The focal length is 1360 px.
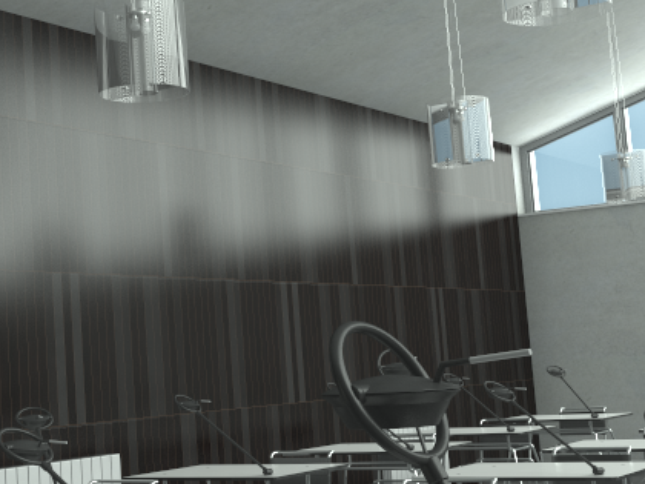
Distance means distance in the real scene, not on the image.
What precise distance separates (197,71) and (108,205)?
1.46 metres

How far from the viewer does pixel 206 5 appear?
27.8 ft

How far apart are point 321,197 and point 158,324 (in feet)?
7.80

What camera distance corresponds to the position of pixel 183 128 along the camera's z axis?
9046mm

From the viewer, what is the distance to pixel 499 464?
634 centimetres

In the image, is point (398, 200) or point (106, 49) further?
point (398, 200)

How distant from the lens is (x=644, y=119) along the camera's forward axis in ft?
44.5

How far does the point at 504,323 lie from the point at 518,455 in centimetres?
126

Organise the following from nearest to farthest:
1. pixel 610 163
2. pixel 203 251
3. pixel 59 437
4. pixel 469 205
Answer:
pixel 59 437, pixel 203 251, pixel 610 163, pixel 469 205

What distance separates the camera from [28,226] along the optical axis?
300 inches

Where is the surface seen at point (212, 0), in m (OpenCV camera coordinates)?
(-0.69, -1.50, 8.43)

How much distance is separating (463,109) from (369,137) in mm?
3677

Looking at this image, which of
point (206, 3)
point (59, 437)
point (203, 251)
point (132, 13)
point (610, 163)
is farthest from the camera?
point (610, 163)

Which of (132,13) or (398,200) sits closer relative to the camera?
(132,13)

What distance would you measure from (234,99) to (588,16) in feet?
17.3

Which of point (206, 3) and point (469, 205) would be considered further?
point (469, 205)

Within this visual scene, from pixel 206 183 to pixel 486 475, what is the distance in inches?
155

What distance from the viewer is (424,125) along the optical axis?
12281 mm

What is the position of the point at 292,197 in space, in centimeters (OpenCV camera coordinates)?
(-23, -33, 1015)

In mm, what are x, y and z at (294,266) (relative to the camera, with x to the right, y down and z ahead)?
(-213, 180, 10051)

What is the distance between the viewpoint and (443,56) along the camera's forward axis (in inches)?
424

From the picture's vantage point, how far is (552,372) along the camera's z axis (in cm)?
1051

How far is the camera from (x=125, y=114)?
8513 millimetres
